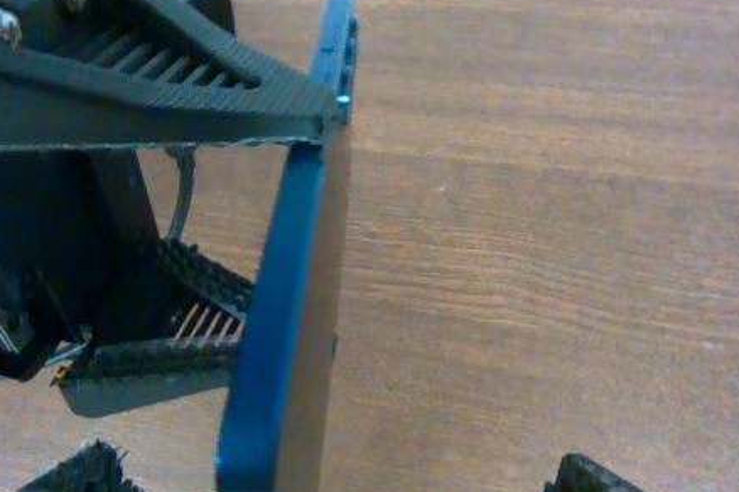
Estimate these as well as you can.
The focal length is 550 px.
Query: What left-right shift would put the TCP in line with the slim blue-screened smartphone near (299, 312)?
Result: 0.6 centimeters left
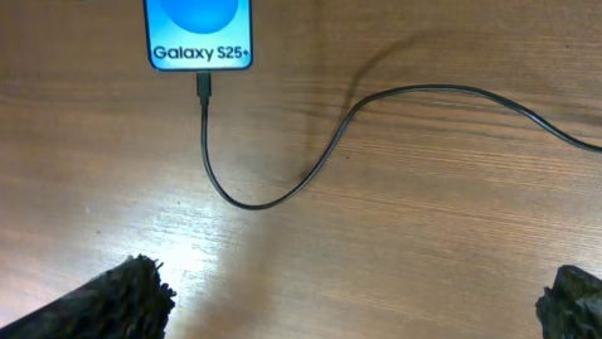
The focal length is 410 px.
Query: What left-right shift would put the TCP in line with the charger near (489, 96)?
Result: 9.9 centimeters right
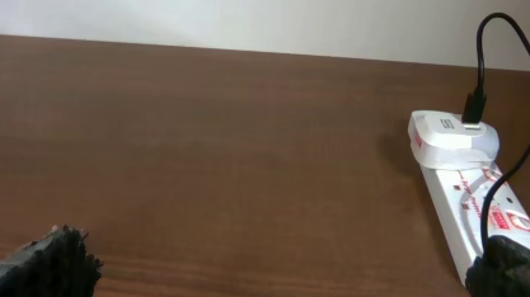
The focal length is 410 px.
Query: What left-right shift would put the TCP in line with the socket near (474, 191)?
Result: 15.2 centimeters right
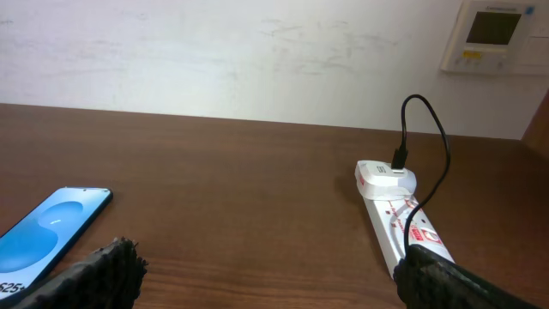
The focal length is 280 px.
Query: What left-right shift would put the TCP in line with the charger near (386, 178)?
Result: 14.3 centimeters right
